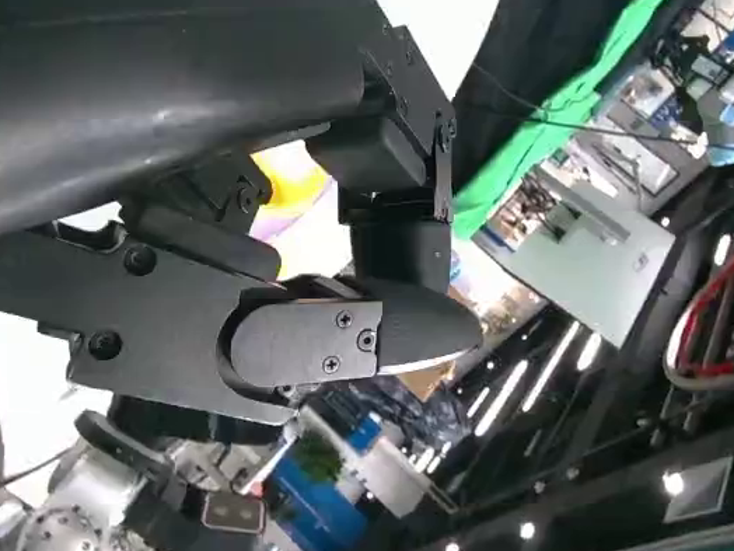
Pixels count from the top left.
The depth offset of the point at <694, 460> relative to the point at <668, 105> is -1.9 m.
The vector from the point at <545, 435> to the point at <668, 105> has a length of 3.3 m.
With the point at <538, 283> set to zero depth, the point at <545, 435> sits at 3.8 m.
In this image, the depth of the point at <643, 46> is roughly 1.0 m.
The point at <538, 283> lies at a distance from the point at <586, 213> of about 0.3 m.
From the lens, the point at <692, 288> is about 4.9 m away.
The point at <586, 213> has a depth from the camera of 1.6 m.
